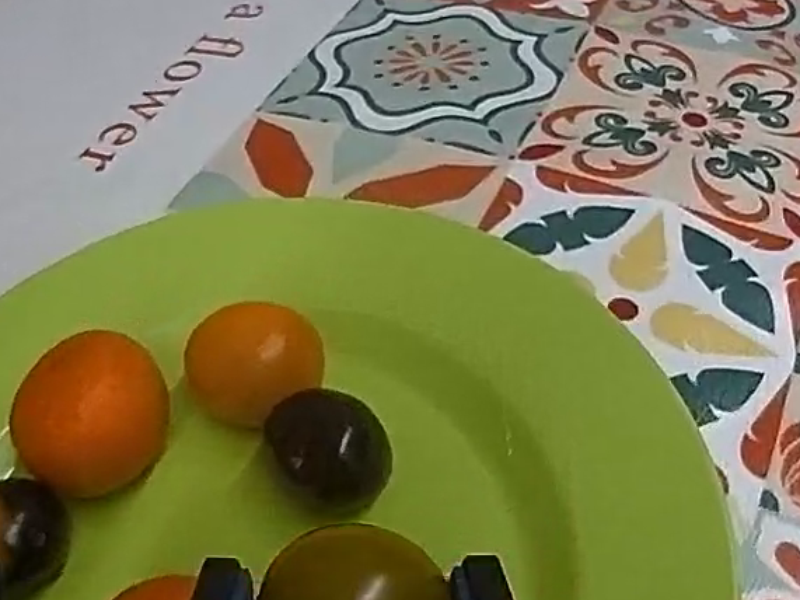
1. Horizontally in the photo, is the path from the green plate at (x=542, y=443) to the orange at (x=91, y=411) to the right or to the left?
left
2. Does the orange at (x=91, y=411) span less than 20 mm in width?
no
